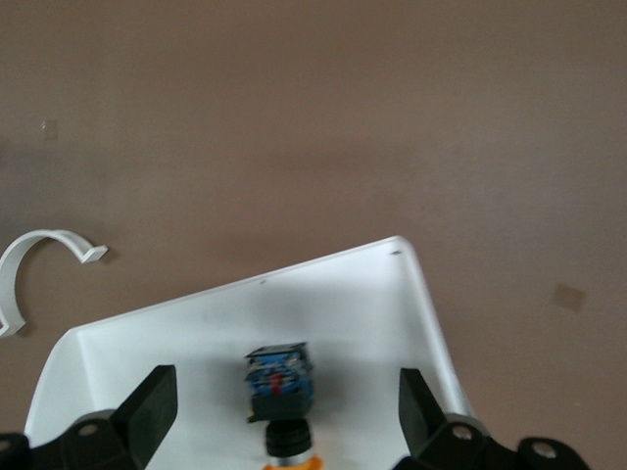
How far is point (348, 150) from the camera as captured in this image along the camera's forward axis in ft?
1.485

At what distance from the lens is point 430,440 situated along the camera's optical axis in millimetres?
104

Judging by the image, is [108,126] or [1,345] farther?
[1,345]

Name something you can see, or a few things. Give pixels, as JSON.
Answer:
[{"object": "yellow button", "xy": [299, 469]}]

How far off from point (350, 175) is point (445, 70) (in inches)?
6.32

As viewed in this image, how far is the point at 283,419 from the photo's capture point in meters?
0.232

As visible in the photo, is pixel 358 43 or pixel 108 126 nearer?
pixel 358 43

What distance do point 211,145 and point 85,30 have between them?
0.252 meters

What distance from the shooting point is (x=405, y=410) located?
0.138 metres

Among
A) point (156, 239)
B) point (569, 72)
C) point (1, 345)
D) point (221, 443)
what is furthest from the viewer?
point (1, 345)

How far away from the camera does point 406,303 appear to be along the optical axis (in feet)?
0.792

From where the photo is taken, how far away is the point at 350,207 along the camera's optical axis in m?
0.452

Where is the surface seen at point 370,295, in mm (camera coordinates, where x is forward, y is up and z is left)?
(249, -38, -36)

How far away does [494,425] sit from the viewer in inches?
16.66

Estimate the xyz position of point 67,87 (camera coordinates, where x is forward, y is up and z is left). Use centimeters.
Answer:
(52.5, 20.8, 34.8)

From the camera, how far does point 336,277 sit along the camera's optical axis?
9.95 inches

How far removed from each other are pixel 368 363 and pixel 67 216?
1.586 ft

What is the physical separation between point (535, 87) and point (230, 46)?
365 mm
